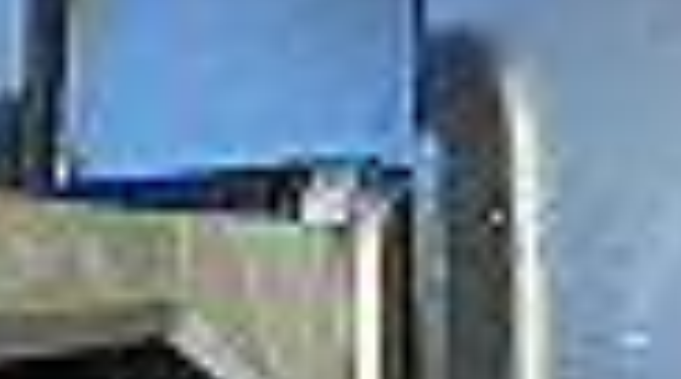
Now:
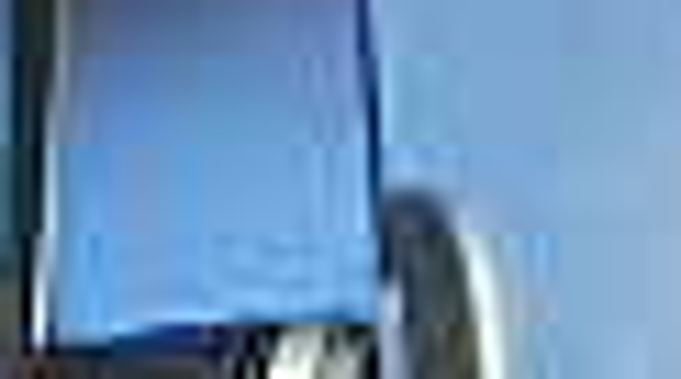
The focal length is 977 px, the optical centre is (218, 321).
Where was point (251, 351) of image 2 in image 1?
[283, 190]
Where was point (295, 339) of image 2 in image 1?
[329, 177]
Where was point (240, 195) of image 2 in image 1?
[273, 35]
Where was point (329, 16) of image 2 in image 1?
out of view
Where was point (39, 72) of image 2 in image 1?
out of view
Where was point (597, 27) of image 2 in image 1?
out of view
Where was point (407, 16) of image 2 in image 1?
out of view
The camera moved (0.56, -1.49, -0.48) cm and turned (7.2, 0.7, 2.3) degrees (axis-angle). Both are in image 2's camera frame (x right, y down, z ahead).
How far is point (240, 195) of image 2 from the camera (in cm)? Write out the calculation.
Match in image 1: (273, 35)
Lens distortion: small
With the camera's turn undone = (273, 35) rotated by (-7.2, -0.7, -2.3) degrees = (251, 163)
Parallax in y = 163 − 195 = -32 px
Pixels from centre = 163 − 321 = -158 px
Depth = (focal length × move down − pixels from centre × move ahead) / parallax = (977 × (-1.49) − (-158) × (-0.48)) / (-32) = (-1455.73 − 75.84) / (-32) = -1531.57 / (-32) = 47.9 cm
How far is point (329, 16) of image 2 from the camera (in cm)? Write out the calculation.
Match in image 1: out of view, so can't triangulate
Depth ≈ 48.0 cm
